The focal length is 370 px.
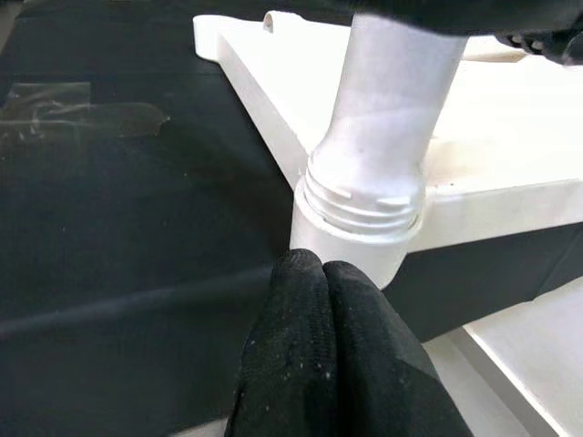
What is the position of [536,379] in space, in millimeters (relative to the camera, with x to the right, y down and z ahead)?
(532, 348, 806)

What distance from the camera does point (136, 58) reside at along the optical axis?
41.6cm

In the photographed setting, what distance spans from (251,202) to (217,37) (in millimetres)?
244

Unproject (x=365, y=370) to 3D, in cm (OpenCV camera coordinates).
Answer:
(1.2, 2.5, 6.1)

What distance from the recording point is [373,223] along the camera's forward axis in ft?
0.54

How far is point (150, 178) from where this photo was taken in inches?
9.88

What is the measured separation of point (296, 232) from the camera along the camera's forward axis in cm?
19.3

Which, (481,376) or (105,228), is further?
(481,376)

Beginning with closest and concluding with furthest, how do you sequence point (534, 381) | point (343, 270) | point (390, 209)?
point (343, 270)
point (390, 209)
point (534, 381)

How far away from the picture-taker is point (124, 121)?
30.5cm

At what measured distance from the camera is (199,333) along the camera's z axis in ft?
0.66

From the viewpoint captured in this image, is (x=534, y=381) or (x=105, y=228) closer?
(x=105, y=228)

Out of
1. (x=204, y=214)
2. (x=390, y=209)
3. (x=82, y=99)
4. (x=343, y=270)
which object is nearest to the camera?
(x=343, y=270)

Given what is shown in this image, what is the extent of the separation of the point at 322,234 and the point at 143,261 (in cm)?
9.7

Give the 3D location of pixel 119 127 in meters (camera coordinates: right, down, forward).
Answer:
(-0.138, -0.074, 0.296)

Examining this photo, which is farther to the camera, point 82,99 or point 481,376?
point 481,376

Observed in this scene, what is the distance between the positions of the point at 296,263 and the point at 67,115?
299mm

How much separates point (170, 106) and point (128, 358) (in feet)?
0.74

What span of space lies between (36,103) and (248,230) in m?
0.23

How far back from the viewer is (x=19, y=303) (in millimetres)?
169

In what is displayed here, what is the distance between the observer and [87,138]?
0.910 feet

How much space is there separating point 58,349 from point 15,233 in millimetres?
71

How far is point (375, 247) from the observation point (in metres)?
0.17
